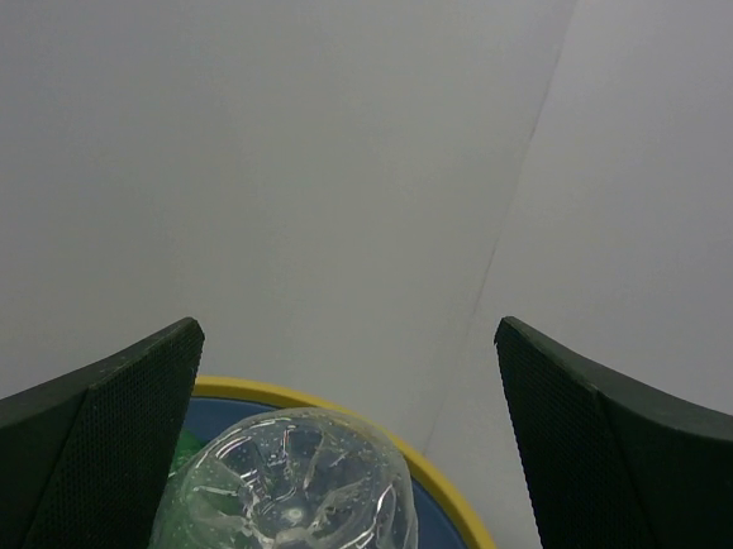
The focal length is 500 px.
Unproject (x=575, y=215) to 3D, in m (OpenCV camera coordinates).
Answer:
(0.253, -0.071, 0.592)

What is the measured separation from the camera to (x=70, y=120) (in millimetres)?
251

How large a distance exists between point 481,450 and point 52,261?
573 mm

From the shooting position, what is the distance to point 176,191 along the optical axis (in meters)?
0.306

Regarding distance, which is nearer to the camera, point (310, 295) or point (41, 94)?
point (41, 94)

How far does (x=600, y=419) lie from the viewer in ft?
0.266

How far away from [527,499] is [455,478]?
0.105 meters

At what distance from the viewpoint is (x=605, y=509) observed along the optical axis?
80 millimetres

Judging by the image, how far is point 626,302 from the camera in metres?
0.556

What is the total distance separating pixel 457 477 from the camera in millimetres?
691

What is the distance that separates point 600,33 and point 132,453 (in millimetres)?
645

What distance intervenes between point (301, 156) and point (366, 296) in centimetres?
16.8

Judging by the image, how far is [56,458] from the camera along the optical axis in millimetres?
85

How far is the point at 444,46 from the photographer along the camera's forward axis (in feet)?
1.498

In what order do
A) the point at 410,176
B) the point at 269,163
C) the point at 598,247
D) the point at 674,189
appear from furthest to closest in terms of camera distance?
the point at 598,247
the point at 674,189
the point at 410,176
the point at 269,163

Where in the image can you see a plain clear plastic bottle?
(289, 496)

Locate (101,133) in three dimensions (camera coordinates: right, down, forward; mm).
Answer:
(-142, -76, 264)

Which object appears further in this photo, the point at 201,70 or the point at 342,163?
the point at 342,163
